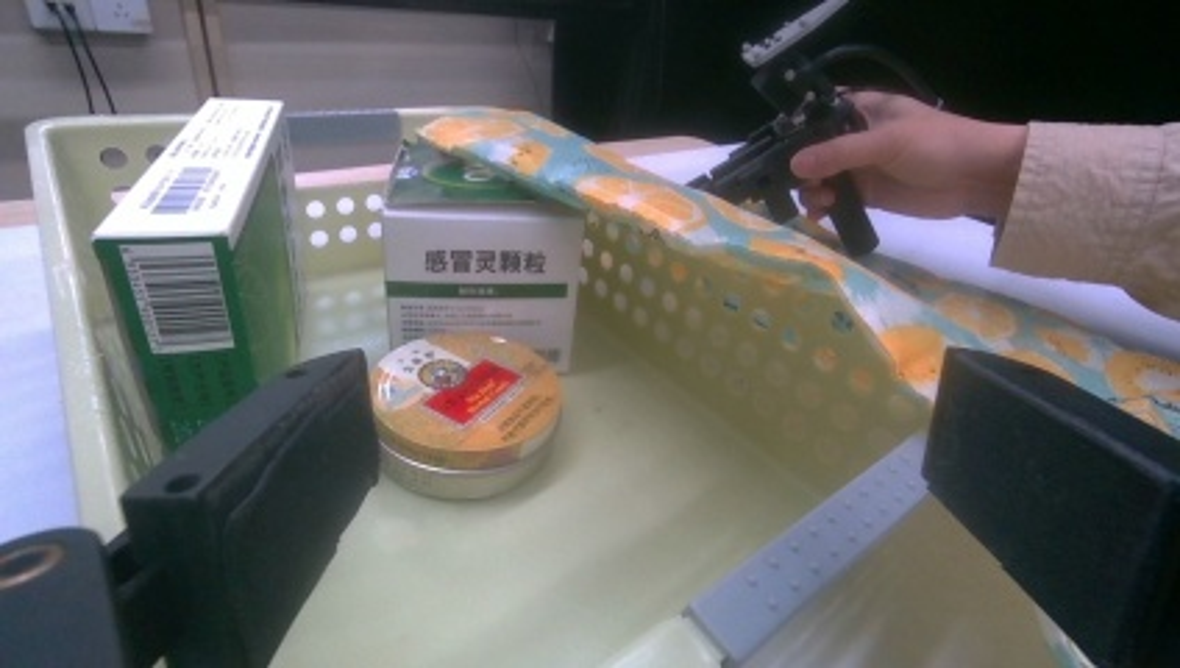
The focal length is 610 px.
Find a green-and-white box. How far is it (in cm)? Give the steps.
Location: (480, 240)
Edge pixels: (385, 241), (576, 267)
Span in pixels = √((576 − 385)² + (267 − 241)²) = 193 px
True span ≈ 7.3 cm
Depth = focal length × true span ÷ span in pixels = 610 × 7.3 ÷ 193 = 23.1 cm
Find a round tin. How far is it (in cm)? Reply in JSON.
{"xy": [466, 385], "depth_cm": 22.1}
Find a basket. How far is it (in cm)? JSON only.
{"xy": [535, 577], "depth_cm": 18.7}
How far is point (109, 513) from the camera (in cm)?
8.6
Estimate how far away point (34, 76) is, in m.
1.083
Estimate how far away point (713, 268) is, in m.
0.246
